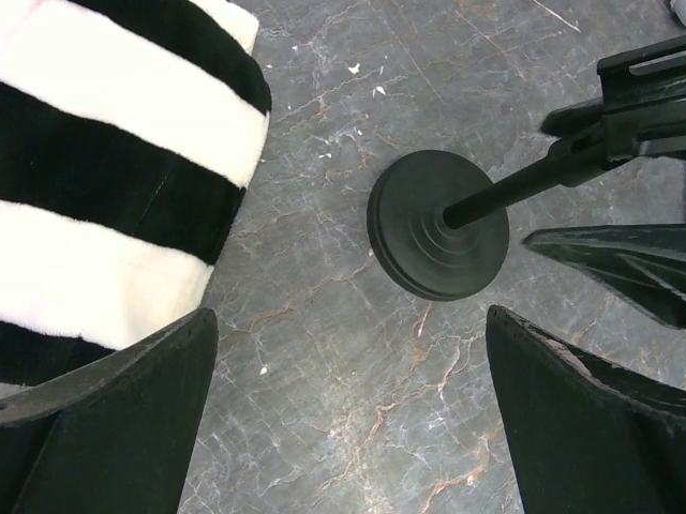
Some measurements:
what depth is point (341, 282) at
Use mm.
about 311 millimetres
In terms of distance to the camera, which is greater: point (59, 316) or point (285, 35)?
point (285, 35)
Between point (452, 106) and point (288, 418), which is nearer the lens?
point (288, 418)
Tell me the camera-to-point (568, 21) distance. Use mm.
about 441 millimetres
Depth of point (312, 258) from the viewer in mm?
about 308 millimetres
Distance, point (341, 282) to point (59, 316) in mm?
about 161 millimetres
